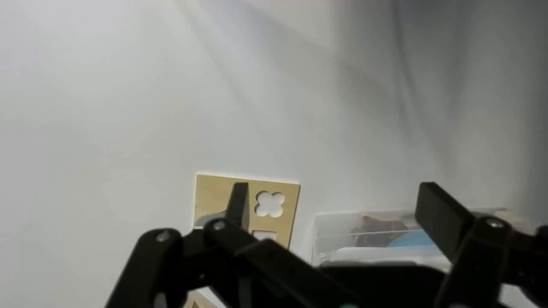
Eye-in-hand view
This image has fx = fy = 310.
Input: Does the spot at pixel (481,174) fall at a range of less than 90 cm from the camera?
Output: Yes.
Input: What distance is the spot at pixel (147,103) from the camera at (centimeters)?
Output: Approx. 35.8 cm.
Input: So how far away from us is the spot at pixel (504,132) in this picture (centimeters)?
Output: Approx. 39.9 cm.
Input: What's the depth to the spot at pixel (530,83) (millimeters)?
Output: Approx. 376 mm.
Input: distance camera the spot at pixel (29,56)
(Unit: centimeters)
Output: Approx. 33.4 cm.
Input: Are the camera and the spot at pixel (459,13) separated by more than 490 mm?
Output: No.
